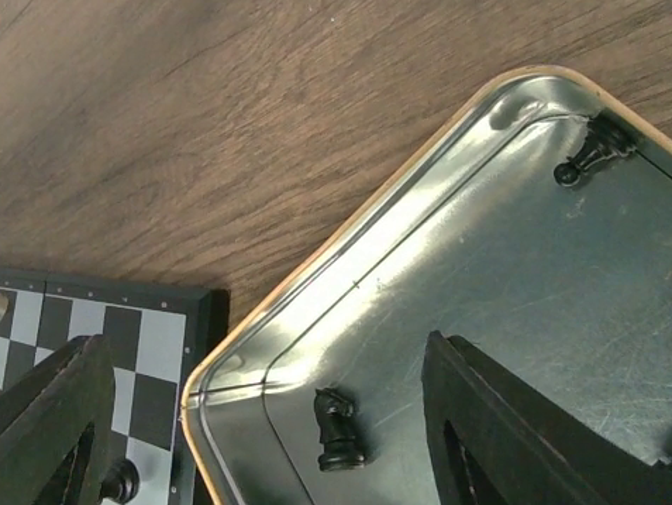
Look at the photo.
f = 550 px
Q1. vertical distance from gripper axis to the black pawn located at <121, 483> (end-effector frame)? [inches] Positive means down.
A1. 6.8

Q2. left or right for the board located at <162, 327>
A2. left

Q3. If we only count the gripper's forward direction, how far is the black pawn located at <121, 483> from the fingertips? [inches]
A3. 3.9

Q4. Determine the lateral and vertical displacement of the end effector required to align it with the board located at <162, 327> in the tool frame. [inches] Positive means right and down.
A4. -2.1, 4.7

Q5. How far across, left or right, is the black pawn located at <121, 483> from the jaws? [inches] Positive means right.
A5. -2.7

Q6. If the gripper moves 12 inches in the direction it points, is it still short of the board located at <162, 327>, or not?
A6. No

